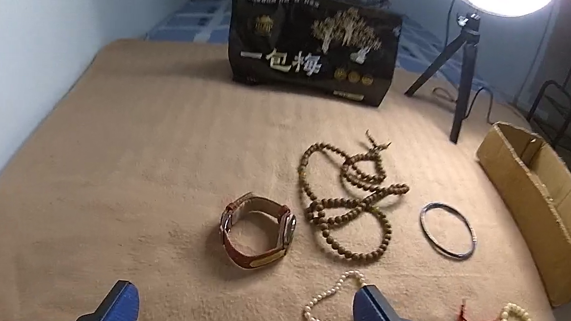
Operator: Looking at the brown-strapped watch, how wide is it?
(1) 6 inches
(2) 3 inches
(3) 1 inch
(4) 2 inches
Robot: (4) 2 inches
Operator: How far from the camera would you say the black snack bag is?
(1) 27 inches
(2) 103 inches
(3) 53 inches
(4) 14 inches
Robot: (4) 14 inches
